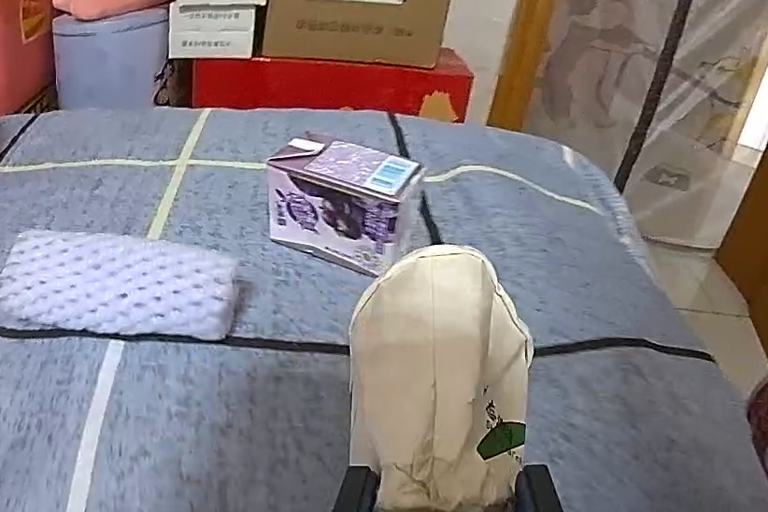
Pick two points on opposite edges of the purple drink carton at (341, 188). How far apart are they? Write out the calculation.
True size ≈ 6.0 cm
Opposite edges: (320, 258), (355, 144)
Size in the image = √((355 - 320)² + (258 - 144)²) = 119 px
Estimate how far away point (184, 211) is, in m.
0.30
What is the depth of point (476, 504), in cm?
11.1
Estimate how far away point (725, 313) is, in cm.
136.1
